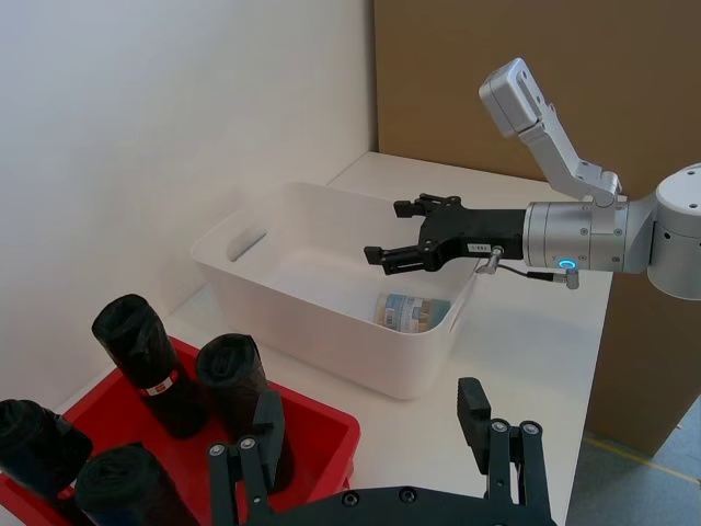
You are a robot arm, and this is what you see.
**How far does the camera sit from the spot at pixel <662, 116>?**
23.9 inches

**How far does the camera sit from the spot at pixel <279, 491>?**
14.6 inches

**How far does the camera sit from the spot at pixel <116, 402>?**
15.9 inches

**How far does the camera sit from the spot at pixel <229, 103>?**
22.1 inches

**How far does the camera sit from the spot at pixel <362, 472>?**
15.0 inches

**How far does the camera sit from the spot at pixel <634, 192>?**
26.9 inches

